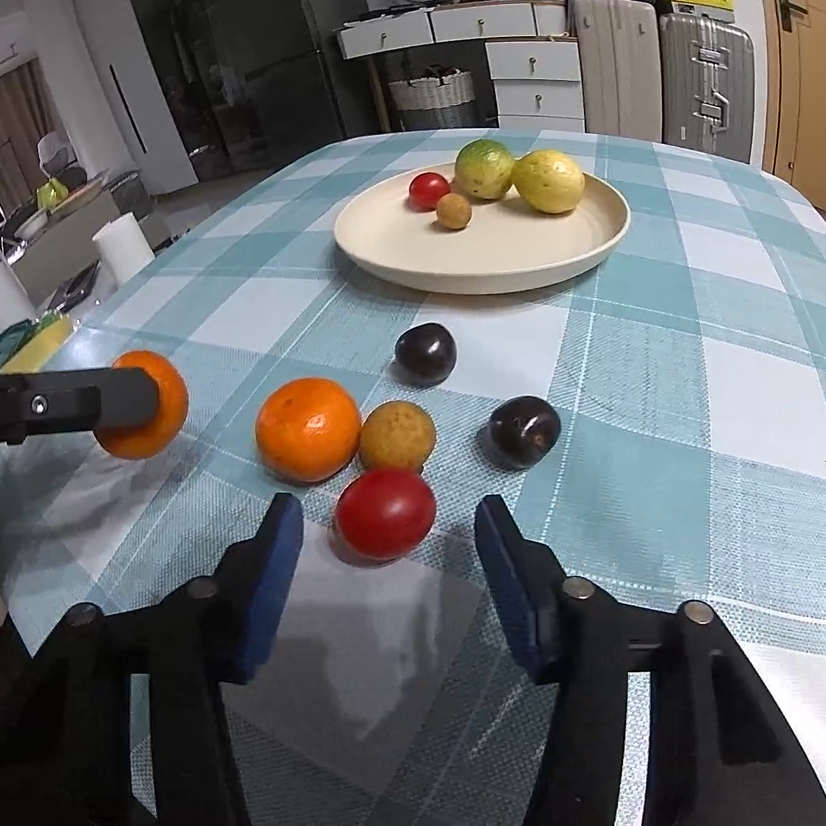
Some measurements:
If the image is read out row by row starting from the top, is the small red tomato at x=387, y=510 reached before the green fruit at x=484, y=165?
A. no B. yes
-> A.
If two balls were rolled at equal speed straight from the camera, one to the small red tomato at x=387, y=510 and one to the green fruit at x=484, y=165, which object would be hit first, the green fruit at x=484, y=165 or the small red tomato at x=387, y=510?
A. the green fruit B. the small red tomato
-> B.
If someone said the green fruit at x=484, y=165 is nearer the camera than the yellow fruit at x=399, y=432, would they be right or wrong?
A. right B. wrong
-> B.
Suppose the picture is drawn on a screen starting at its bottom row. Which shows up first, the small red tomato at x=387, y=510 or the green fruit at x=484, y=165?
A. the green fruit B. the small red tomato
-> B.
